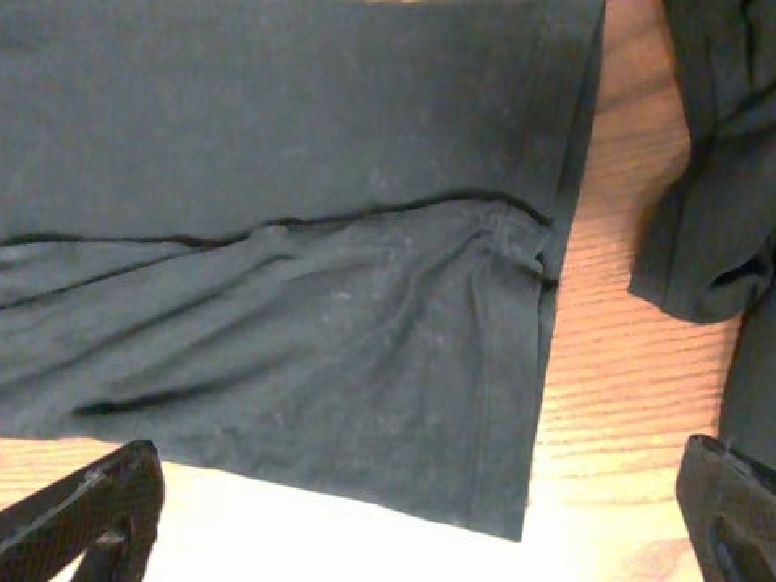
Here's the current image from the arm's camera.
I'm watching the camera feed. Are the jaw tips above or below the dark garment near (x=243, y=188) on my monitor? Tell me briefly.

In the camera image, the jaw tips are below the dark garment near (x=243, y=188).

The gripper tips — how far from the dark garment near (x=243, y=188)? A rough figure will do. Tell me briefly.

The Euclidean distance from the gripper fingertips to the dark garment near (x=243, y=188) is 21 cm.

